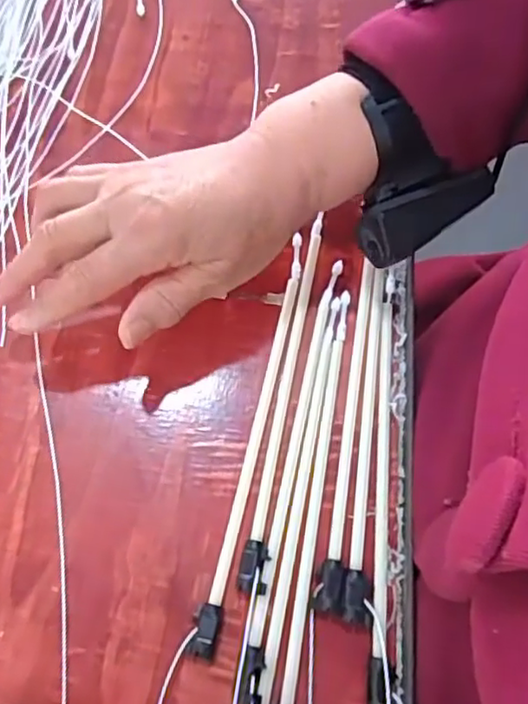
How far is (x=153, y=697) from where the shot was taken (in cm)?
28.5

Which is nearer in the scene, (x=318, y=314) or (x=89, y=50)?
(x=318, y=314)

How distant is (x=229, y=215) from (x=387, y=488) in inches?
6.08

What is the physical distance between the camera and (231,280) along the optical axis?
311mm

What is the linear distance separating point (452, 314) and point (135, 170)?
0.615 ft

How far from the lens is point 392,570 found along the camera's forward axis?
31.3 centimetres

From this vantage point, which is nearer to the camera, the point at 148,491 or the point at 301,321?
the point at 148,491

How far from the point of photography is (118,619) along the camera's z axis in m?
0.298

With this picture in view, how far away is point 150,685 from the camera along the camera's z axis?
28.7 cm

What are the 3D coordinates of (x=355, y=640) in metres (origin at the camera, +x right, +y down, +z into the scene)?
(0.041, 0.131, 0.301)

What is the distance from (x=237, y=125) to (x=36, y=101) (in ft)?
0.446

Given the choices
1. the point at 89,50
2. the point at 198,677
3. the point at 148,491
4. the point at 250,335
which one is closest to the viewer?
the point at 198,677

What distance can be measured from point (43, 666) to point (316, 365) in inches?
7.80

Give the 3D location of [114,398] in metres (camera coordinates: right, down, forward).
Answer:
(-0.081, 0.025, 0.339)

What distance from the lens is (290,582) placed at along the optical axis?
305 mm

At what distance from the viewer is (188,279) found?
0.306 metres

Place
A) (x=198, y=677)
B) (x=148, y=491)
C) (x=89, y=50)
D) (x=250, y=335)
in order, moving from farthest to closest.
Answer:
1. (x=89, y=50)
2. (x=250, y=335)
3. (x=148, y=491)
4. (x=198, y=677)

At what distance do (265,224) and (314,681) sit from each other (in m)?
0.208

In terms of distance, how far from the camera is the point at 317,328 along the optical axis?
1.186 ft

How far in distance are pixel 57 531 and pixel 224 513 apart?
0.273 feet

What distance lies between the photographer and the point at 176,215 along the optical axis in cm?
28.5

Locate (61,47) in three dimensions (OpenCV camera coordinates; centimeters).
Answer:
(-14.2, -21.2, 43.4)

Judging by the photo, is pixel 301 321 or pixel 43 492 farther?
pixel 301 321
